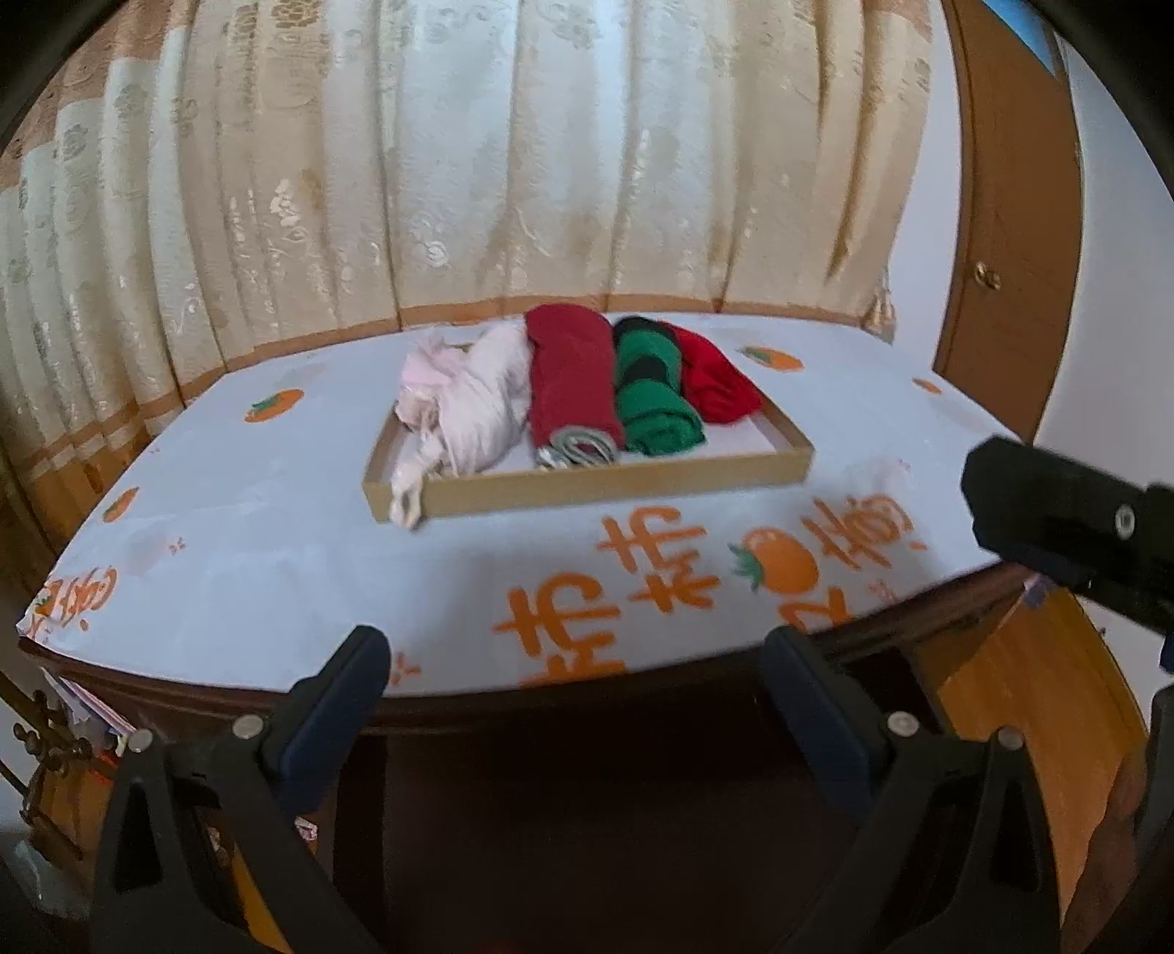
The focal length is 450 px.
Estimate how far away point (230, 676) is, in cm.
17.3
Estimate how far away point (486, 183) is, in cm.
49.2
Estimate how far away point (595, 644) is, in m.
0.201
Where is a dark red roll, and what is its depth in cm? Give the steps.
Pixel: (572, 369)
Edge pixels: (531, 377), (613, 374)
Apparent span = √((613 - 531)² + (377 - 374)²) = 82 px
Physical span ≈ 5.8 cm
Depth = focal length × physical span / apparent span = 450 × 5.8 / 82 = 31.8 cm
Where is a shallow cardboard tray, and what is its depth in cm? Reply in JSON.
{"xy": [507, 485], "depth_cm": 27.0}
